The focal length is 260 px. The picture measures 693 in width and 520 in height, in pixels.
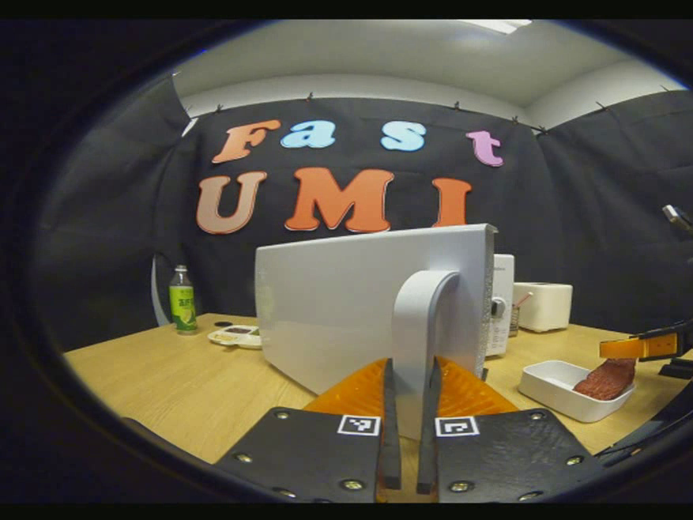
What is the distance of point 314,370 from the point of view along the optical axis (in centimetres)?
25.1

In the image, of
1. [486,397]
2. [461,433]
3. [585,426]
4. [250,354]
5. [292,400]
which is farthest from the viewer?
[250,354]

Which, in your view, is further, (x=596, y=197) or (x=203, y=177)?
(x=203, y=177)

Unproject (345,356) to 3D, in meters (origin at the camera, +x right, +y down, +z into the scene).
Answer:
(-0.004, 0.092, 0.202)

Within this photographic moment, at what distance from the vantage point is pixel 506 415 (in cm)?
5.7

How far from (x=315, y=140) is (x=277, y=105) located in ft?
1.125

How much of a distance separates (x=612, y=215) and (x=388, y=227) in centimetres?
91.7

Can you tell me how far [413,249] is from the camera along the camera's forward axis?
15.2cm

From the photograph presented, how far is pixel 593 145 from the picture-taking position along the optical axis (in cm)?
60.6

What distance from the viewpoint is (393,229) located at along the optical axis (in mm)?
842

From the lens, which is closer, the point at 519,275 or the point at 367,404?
the point at 367,404

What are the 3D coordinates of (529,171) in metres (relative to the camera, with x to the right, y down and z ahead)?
(0.720, -0.430, 0.771)

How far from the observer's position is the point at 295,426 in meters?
0.066

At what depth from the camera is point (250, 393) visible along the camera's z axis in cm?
29.5

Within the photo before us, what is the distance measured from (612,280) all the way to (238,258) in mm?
1403

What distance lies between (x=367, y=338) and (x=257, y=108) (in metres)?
1.266

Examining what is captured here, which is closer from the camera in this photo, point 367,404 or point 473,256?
point 367,404

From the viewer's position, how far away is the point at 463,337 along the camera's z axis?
12.9 centimetres

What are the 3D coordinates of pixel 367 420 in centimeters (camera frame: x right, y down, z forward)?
(0.4, 6.2, 7.0)

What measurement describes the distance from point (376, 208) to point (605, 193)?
3.144 ft

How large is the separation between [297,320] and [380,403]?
0.190 m

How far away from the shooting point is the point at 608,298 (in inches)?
20.27

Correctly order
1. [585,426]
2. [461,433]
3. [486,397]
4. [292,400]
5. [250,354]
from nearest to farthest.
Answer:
[461,433]
[486,397]
[585,426]
[292,400]
[250,354]
